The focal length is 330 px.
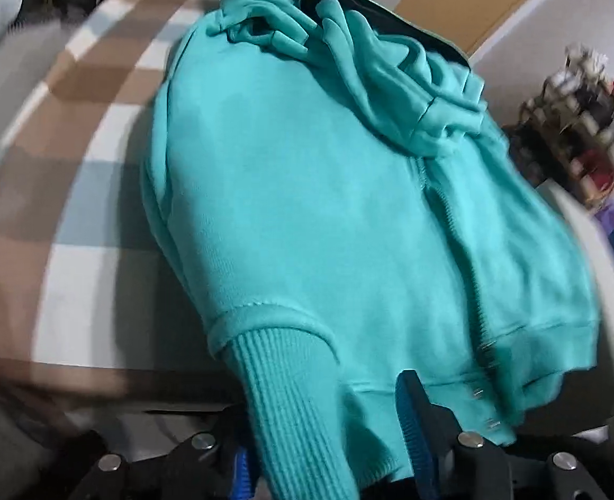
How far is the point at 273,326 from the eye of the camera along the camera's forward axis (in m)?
0.09

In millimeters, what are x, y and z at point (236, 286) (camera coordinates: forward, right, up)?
(99, -22, -11)

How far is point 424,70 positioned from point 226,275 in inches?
8.85

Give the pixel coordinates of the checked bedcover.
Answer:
(72,159)

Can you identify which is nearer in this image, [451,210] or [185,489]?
[185,489]

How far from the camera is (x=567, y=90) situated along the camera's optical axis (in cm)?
105.6

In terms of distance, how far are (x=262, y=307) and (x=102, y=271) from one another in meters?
0.08

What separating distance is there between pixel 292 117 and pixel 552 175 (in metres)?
1.62

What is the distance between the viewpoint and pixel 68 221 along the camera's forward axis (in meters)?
0.12

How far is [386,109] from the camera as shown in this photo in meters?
0.21

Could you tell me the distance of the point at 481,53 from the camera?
187.8 cm

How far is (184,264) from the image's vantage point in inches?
4.34

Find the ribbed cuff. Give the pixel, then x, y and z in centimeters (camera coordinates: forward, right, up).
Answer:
(299, 429), at (7.6, -0.3, -4.7)

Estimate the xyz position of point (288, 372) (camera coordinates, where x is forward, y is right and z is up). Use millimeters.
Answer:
(86, -6, -34)

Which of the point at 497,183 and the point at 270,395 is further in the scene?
the point at 497,183

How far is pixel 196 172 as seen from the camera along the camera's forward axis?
0.12m

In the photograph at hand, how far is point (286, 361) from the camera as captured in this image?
0.288 feet

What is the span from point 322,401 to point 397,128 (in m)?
0.18

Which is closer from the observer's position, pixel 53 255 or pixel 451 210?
pixel 53 255
